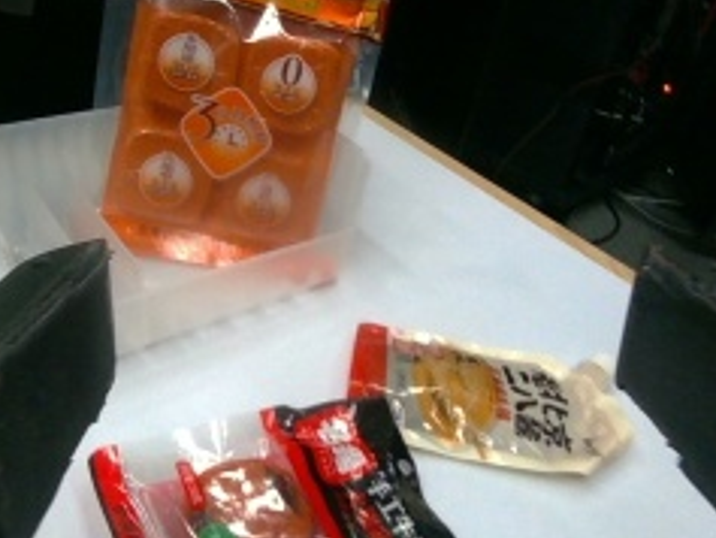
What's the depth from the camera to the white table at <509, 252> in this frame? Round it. Roughly 54 cm from the viewpoint.
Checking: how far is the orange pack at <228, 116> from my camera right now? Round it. Around 43 cm.
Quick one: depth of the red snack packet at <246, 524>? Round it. 29 cm or so.
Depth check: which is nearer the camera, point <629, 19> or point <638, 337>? Pretty sure it's point <638, 337>.
